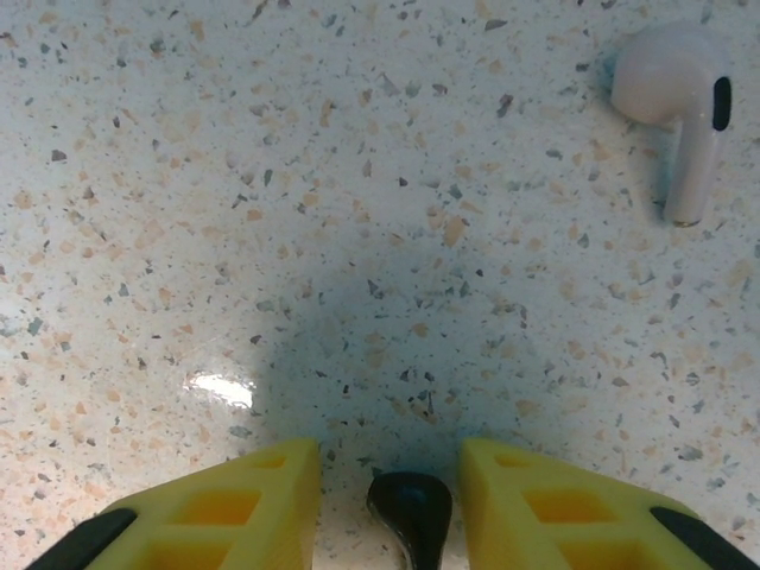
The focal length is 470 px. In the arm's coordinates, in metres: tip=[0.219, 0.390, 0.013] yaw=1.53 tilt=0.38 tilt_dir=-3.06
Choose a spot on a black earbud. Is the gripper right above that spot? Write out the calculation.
Black earbud: pixel (410, 513)
Going straight down, the gripper lands at: (388, 462)
Offset right in the picture ~ 0.004 m
Offset up in the picture ~ -0.007 m
Picture right, in the arm's axes = (cos(yaw), sin(yaw)) = (cos(1.53), sin(1.53)) = (0.041, 0.999)
Picture up, in the arm's axes = (-sin(yaw), cos(yaw)) = (-0.999, 0.041)
Move = offset right * picture right + offset up * picture up = 0.004 * (0.041, 0.999) + (-0.007) * (-0.999, 0.041) = (0.007, 0.004) m
Goal = tip + move = (0.219, 0.390) + (0.007, 0.004) = (0.226, 0.394) m
Distance to move = sqrt(0.007**2 + 0.004**2) = 0.008 m
Lined up (within 0.02 m)? 0.008 < 0.02, so yes
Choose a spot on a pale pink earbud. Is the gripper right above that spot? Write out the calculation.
Pale pink earbud: pixel (675, 101)
Going straight down, the gripper lands at: (388, 462)
Offset right in the picture ~ 0.048 m
Offset up in the picture ~ 0.066 m
Picture right, in the arm's axes = (cos(yaw), sin(yaw)) = (cos(1.53), sin(1.53)) = (0.041, 0.999)
Picture up, in the arm's axes = (-sin(yaw), cos(yaw)) = (-0.999, 0.041)
Move = offset right * picture right + offset up * picture up = 0.048 * (0.041, 0.999) + 0.066 * (-0.999, 0.041) = (-0.064, 0.051) m
Goal = tip + move = (0.219, 0.390) + (-0.064, 0.051) = (0.155, 0.441) m
Distance to move = sqrt((-0.064)**2 + 0.051**2) = 0.082 m
Lined up (within 0.02 m)? 0.082 >= 0.02, so no
